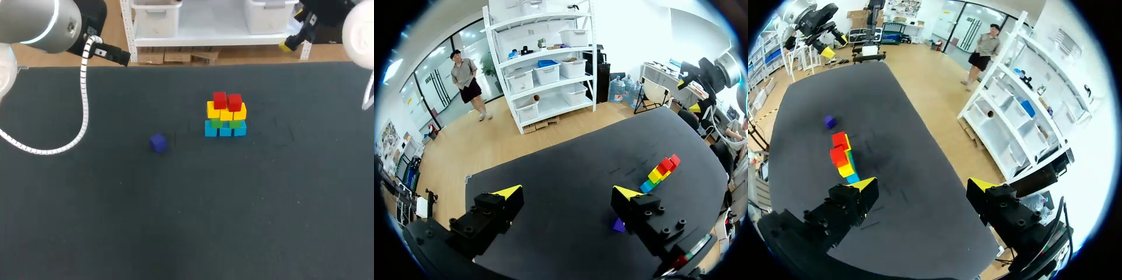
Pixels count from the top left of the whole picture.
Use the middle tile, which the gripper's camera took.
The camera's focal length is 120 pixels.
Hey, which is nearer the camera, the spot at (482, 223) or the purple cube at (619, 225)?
Pretty sure it's the spot at (482, 223).
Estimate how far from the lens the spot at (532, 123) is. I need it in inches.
About 62.2in.
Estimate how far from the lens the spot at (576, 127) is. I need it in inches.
Estimated at 63.2in.
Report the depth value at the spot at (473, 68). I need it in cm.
That's 127.0cm.
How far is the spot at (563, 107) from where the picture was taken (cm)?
Looks like 165.0cm.
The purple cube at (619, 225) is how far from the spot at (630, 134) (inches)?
Just about 14.1in.
